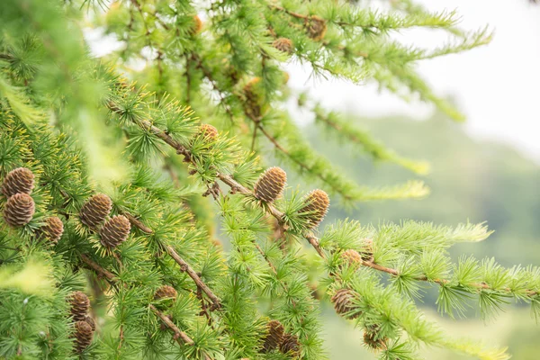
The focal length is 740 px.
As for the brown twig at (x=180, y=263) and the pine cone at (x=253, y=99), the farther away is the pine cone.
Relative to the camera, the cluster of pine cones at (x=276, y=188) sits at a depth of 476 mm.
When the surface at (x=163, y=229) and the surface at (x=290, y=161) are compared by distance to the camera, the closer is the surface at (x=163, y=229).
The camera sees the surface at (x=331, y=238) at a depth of 474 mm.
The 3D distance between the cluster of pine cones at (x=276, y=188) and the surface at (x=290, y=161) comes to 234 mm.
